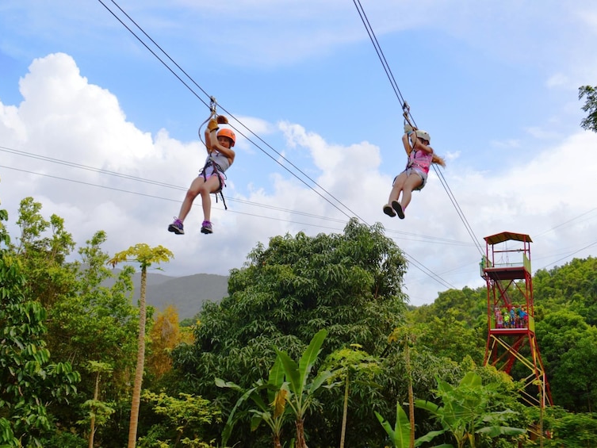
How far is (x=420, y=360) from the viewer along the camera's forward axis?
501 inches

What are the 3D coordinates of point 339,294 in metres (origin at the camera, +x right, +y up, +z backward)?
(0.98, -1.68, -13.25)

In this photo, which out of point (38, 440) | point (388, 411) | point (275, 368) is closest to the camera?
point (38, 440)

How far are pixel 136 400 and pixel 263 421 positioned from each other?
7388 millimetres

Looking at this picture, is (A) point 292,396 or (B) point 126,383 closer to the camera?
(A) point 292,396

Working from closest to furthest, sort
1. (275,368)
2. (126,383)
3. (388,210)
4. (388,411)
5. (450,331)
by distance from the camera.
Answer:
1. (388,210)
2. (275,368)
3. (388,411)
4. (126,383)
5. (450,331)

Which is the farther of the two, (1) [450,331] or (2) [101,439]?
(1) [450,331]

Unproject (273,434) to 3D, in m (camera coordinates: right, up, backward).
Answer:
(-0.51, -4.19, -11.07)

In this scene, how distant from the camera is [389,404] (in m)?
12.1

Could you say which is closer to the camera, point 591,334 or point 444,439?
point 444,439

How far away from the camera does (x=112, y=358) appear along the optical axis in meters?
14.0

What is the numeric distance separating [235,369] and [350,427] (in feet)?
9.51

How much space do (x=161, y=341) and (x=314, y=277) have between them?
36.3ft

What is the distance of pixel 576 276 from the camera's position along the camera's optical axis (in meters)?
38.1

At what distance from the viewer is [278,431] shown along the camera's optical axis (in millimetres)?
9996

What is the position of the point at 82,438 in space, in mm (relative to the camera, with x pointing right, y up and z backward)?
(-5108, -5052, -13040)

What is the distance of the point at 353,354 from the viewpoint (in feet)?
31.1

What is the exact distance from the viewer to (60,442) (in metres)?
11.8

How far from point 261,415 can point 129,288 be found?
630 cm

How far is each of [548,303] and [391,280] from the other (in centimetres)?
2209

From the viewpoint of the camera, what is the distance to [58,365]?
26.9 feet

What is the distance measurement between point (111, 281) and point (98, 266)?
0.59m

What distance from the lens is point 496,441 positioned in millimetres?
12116
